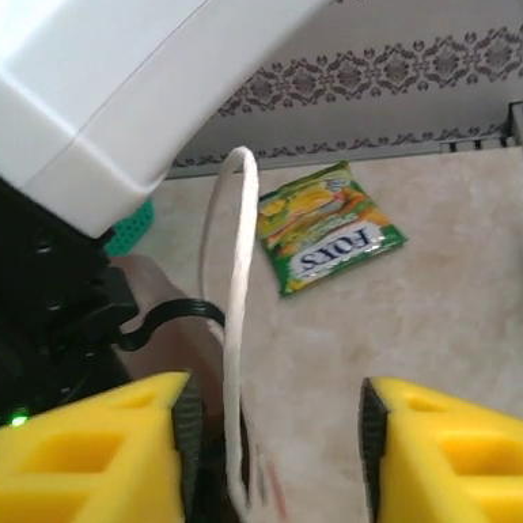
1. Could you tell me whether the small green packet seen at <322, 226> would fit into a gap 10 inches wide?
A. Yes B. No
A.
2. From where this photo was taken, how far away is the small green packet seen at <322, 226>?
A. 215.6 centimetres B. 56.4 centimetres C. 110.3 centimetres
B.
